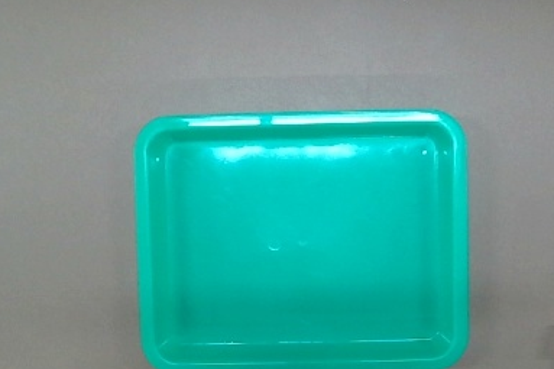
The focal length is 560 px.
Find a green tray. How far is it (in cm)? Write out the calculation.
Location: (303, 239)
Endpoints: (137, 247), (465, 239)
Size in pixels = √((465 − 137)² + (247 − 239)²) = 328 px
Actual size ≈ 32.9 cm
Depth = focal length × actual size / size in pixels = 560 × 32.9 / 328 = 56.2 cm
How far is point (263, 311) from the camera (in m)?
0.594
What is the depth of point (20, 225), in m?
0.593
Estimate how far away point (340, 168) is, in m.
0.587
